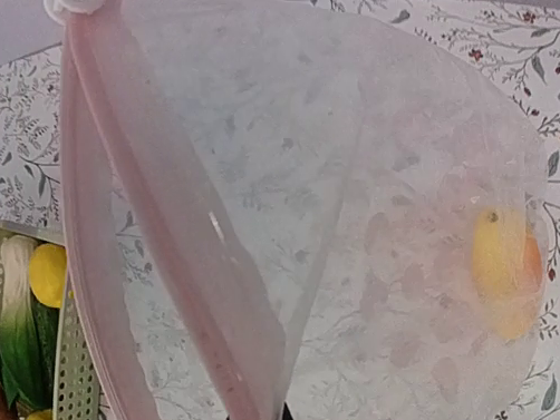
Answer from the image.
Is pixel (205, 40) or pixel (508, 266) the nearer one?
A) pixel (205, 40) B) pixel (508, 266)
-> B
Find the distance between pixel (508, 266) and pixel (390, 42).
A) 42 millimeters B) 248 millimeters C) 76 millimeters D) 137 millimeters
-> B
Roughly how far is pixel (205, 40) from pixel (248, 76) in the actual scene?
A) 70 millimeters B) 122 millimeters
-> A
